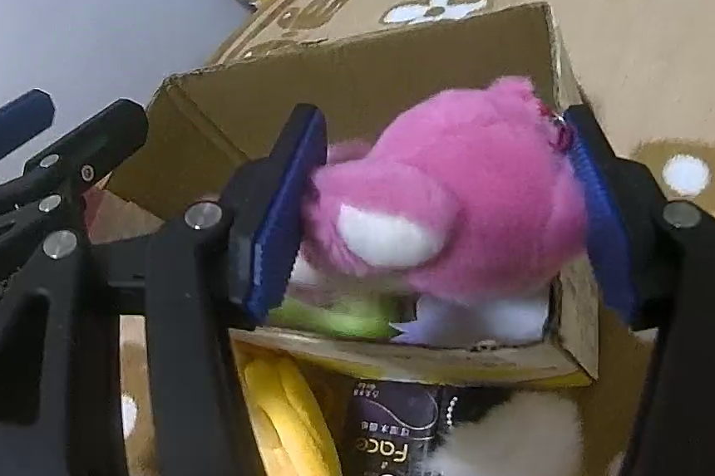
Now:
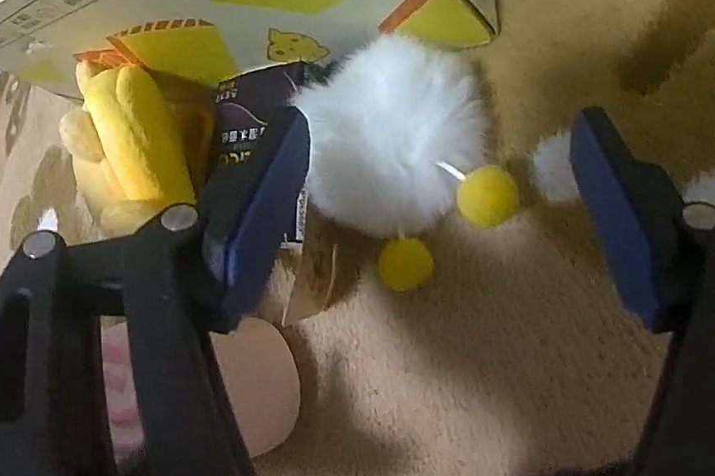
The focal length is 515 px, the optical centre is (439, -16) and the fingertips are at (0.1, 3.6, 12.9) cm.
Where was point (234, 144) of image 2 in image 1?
[373, 432]
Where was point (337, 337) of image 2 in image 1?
out of view
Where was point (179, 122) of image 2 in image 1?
[329, 413]
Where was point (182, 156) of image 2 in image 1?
[335, 443]
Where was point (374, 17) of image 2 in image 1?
[514, 379]
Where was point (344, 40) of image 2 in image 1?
[482, 383]
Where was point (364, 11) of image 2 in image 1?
[509, 377]
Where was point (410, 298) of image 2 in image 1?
out of view
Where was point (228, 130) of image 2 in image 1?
[367, 420]
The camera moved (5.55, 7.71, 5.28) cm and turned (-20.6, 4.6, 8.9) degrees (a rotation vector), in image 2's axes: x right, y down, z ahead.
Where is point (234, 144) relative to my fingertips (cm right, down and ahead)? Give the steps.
Same point in image 1: (373, 432)
Lens distortion: too large to triangulate
Depth ≈ 16.9 cm
Right of the camera ≈ -7.4 cm
Down from the camera ≈ 5.8 cm
Offset = (right, down, depth) - fingertips = (-7.4, 5.8, 16.9) - (0.1, 3.6, 12.9) = (-7.5, 2.2, 4.0) cm
Would the fingertips close on that exact spot? no
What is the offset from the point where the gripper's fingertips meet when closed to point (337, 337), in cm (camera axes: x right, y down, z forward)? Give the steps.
Same point in image 1: out of view, so can't triangulate
Depth ≈ 13.9 cm
Right of the camera ≈ -3.4 cm
Down from the camera ≈ 11.8 cm
Offset = (right, down, depth) - fingertips = (-3.4, 11.8, 13.9) - (0.1, 3.6, 12.9) = (-3.5, 8.2, 1.0) cm
Would the fingertips close on that exact spot? no
